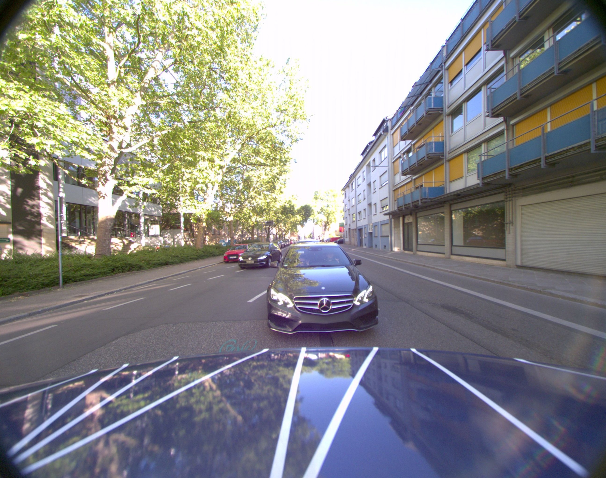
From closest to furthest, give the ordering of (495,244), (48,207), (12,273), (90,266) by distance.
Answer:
(12,273) → (90,266) → (48,207) → (495,244)

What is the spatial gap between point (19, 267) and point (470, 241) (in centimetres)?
2500

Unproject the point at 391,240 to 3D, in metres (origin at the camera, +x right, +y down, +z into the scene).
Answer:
(8.87, -0.05, 21.62)

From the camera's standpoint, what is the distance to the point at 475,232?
16735 millimetres

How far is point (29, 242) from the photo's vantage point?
1287 centimetres

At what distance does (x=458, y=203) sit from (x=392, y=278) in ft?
23.5

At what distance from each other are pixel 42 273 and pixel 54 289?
0.74m

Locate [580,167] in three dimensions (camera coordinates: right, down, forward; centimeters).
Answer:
(832, -222, 640)

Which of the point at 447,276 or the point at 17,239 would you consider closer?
the point at 447,276

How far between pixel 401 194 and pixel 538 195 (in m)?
11.7

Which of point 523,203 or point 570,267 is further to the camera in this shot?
point 523,203

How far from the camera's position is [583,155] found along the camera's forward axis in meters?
5.55

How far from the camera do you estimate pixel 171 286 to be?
8765 millimetres

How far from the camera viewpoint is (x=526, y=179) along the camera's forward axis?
304 inches

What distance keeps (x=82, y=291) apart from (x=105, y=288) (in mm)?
694

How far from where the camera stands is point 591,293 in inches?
217

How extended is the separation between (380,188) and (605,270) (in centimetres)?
1952

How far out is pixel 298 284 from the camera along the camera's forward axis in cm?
376

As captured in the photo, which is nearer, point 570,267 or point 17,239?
point 570,267

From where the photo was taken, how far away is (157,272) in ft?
38.7

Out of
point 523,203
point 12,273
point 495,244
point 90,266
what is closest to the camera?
point 12,273

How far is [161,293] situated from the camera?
751 cm

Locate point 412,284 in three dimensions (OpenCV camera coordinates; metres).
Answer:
(3.91, 1.56, 7.71)
